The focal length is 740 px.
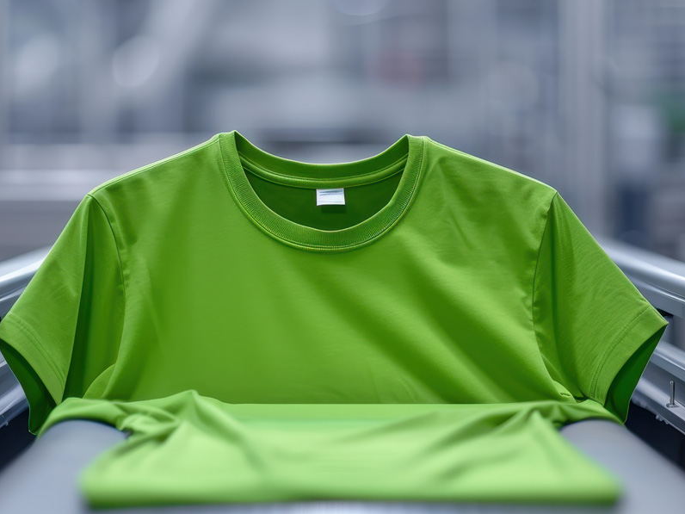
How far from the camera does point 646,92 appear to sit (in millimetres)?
2051

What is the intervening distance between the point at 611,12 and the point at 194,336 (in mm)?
1329

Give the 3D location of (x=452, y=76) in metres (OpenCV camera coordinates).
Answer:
(0.62, -1.02, 4.20)

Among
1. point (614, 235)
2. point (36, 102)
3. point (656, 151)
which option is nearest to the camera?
point (614, 235)

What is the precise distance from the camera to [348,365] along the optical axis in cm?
96

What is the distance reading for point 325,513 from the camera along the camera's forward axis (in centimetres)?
65

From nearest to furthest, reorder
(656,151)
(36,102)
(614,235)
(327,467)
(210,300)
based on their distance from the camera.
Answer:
(327,467)
(210,300)
(614,235)
(656,151)
(36,102)

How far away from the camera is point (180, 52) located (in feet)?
12.8

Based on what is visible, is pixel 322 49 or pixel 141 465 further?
pixel 322 49

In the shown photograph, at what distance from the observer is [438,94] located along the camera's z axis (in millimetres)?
4061

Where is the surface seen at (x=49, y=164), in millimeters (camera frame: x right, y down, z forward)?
(-1143, -362, 2869)

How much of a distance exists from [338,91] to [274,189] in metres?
3.36

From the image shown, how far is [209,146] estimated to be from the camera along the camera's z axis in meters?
1.01

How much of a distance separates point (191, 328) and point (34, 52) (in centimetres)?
376

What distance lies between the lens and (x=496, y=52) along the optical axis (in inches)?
105

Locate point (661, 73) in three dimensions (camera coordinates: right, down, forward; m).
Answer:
(0.90, -0.52, 2.10)

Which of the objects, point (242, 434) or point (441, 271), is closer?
point (242, 434)

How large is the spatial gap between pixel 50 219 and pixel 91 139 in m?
1.61

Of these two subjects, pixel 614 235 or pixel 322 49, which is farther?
pixel 322 49

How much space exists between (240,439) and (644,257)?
2.36 ft

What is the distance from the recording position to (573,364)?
3.10ft

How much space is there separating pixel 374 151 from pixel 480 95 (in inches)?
18.5

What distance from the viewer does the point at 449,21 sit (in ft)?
14.5
